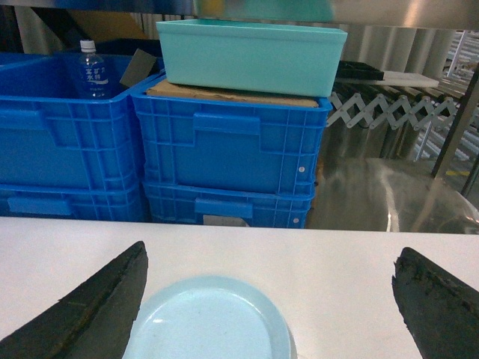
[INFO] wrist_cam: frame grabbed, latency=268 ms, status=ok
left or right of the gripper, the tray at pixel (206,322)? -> left
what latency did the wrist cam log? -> 268 ms
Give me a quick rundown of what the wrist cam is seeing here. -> A pale round plate sits on a white tabletop, with two dark gripper fingers coming in from the left and right edges. Behind the table are blue plastic crates, with a turquoise container on top and a clear bottle at the left. A metal lattice structure is visible at the right.
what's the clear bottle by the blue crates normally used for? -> Holding drinks or other liquids
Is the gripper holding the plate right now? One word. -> No
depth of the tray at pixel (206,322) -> approx. 359 millimeters
